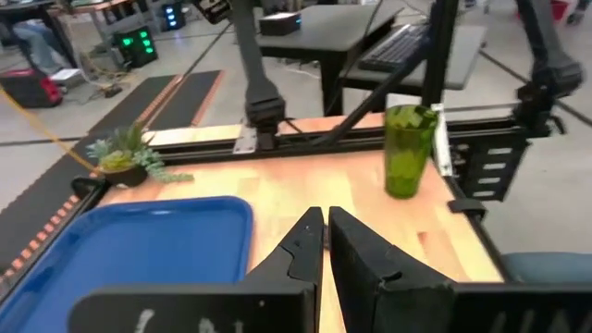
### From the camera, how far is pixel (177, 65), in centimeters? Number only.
406.1

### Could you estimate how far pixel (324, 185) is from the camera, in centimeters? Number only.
60.6

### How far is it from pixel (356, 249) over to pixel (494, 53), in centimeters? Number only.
404.2

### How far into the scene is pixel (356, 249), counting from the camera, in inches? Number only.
2.8

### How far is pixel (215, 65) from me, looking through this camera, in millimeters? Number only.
3869

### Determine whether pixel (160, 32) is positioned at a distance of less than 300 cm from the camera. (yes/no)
no

